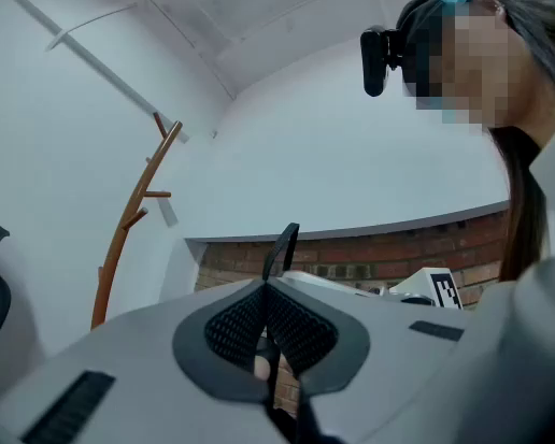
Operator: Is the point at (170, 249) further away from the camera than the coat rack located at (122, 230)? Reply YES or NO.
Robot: YES
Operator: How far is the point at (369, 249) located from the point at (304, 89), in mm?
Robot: Around 1074 millimetres, point to point.
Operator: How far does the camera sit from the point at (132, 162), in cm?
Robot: Estimated at 70.7 centimetres.
